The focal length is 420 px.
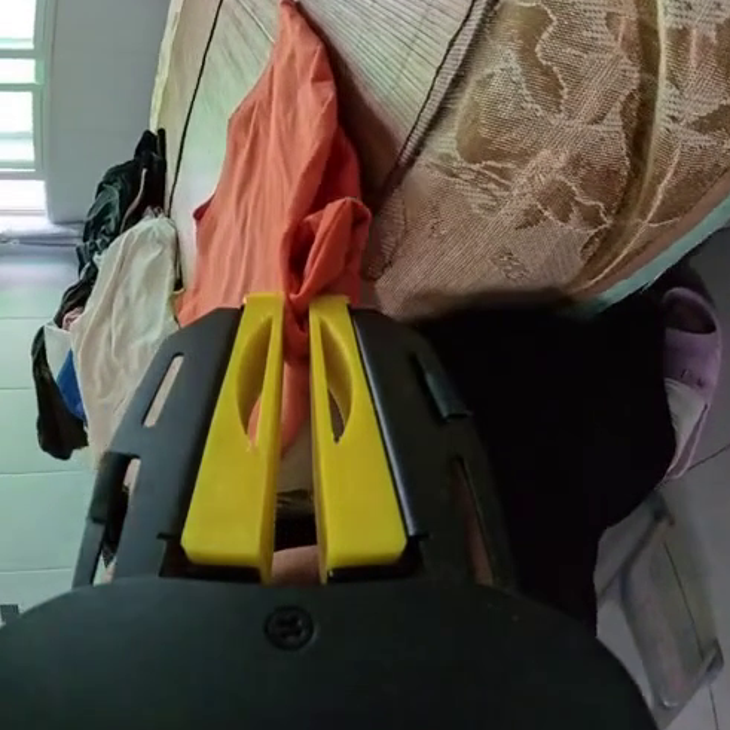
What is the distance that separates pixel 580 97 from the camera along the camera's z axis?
15.6cm

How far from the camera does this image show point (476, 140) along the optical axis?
191mm

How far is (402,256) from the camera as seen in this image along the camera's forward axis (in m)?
0.26

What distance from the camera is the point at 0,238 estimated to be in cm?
222.0

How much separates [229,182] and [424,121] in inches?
15.25

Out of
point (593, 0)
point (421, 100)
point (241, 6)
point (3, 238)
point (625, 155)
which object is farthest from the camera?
point (3, 238)

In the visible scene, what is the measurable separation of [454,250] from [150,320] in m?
0.86

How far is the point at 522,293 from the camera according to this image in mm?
262

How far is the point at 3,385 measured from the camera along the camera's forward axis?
2.06 m

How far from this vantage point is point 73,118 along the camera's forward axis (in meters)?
1.84

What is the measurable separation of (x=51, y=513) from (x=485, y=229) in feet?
9.05

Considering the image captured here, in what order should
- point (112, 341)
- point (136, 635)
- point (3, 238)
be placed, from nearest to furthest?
point (136, 635)
point (112, 341)
point (3, 238)

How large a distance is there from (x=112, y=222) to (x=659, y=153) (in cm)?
135.3

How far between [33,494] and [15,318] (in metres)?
1.28

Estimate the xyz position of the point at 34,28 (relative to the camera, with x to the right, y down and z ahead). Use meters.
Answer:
(-1.753, -1.809, 1.288)

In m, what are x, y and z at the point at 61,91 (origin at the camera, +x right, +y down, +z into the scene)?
(-1.760, -1.594, 1.665)

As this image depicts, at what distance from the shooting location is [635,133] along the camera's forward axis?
0.531 ft

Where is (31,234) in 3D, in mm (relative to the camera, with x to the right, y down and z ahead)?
(-2477, -931, 2347)

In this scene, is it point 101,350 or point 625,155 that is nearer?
point 625,155

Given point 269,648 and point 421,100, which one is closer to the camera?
point 269,648

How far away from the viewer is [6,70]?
1.43 m

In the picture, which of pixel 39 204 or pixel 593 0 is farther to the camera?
pixel 39 204

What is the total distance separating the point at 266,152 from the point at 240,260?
14.0cm
